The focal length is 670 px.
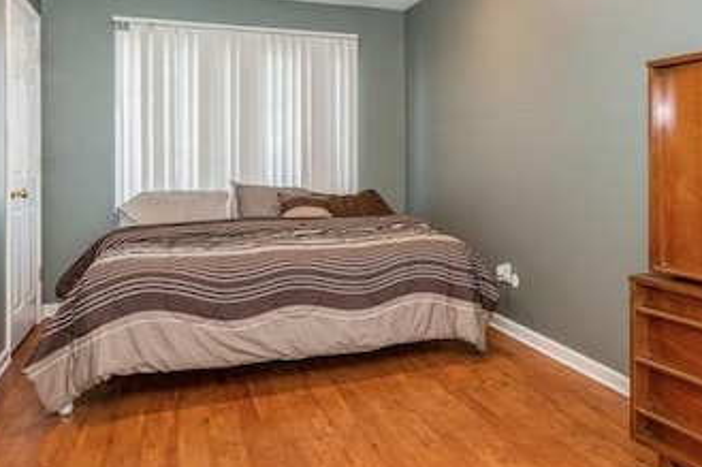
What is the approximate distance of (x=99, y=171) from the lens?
536cm

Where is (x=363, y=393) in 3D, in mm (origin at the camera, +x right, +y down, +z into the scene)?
(86, 765, 3385)

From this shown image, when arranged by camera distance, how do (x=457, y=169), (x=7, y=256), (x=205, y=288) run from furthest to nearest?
1. (x=457, y=169)
2. (x=7, y=256)
3. (x=205, y=288)

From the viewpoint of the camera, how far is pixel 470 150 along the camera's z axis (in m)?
4.68

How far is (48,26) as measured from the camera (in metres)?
5.16

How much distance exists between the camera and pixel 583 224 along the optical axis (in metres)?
3.33

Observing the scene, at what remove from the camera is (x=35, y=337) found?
15.9 ft

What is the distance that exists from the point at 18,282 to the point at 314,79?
2.54m

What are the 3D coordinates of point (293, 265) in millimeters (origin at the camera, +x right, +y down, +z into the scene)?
(-270, 153, 3596)

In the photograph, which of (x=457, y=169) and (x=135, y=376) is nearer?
(x=135, y=376)

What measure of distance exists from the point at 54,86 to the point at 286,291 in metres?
2.79

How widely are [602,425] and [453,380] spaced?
87cm

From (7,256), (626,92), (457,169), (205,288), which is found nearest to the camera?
(626,92)

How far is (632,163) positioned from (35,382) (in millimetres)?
2796

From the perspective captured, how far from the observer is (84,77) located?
5.26 metres

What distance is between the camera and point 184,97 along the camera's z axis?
17.8 feet

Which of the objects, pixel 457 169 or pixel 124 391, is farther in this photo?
pixel 457 169

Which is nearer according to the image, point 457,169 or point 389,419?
point 389,419

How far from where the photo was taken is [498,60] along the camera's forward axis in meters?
4.15

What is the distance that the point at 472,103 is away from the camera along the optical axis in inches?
181

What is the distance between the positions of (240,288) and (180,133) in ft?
7.67

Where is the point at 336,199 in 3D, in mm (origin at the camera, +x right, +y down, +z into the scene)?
(-87, -270, 5193)

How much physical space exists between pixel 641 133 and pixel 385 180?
324cm
